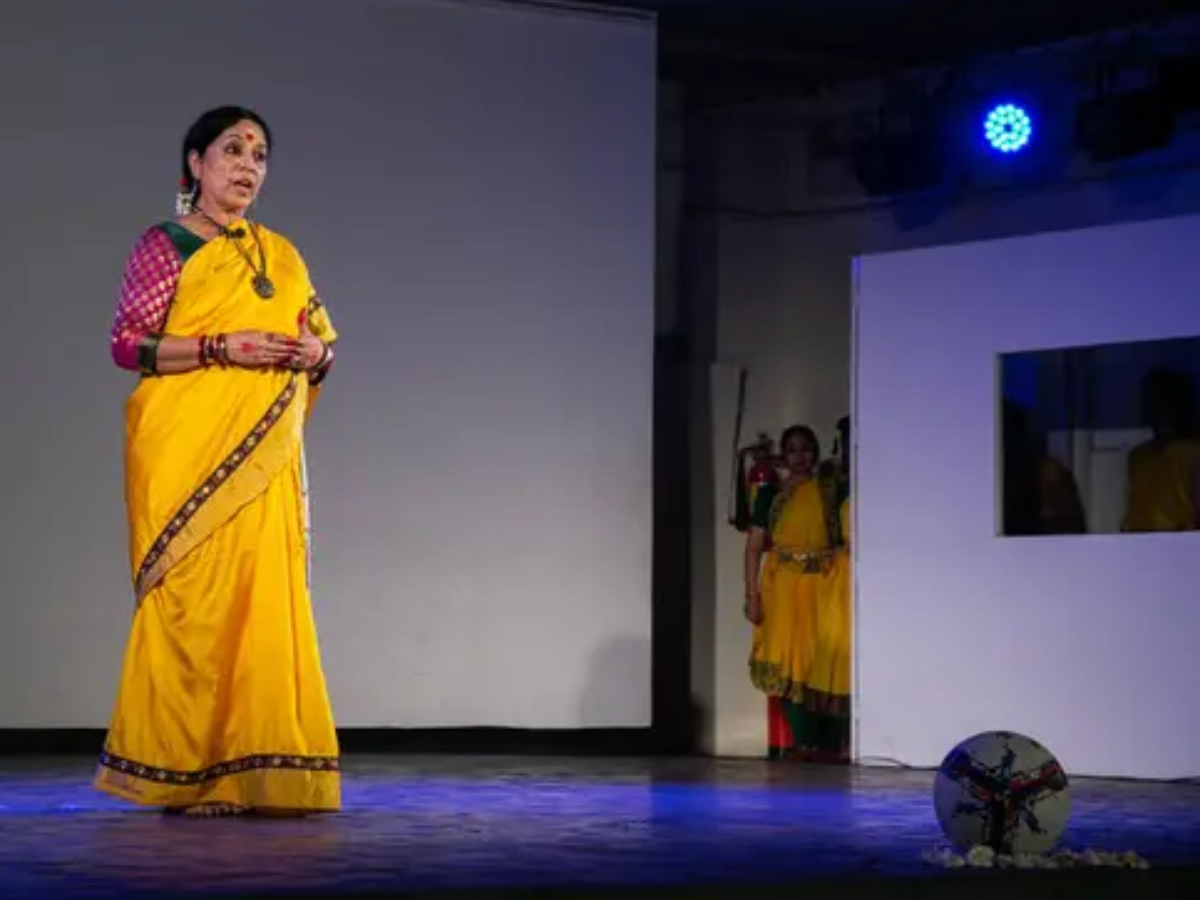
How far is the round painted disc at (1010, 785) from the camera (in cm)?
405.5
